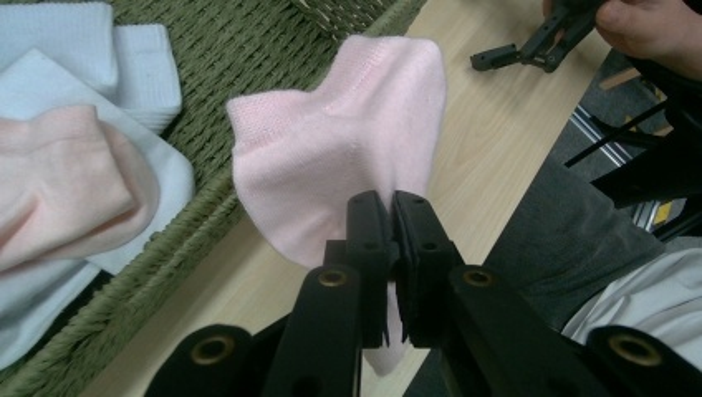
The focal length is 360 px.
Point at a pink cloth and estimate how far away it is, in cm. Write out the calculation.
Position in the image: (78, 196)
Edge pixels: (58, 108), (83, 254)
Apparent size = √((83 − 58)² + (254 − 108)²) = 148 px
True size ≈ 7.8 cm
Depth = focal length × true size ÷ apparent size = 360 × 7.8 ÷ 148 = 19.0 cm
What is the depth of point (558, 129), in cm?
37.0
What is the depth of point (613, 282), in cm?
40.2
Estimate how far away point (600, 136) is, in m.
1.343
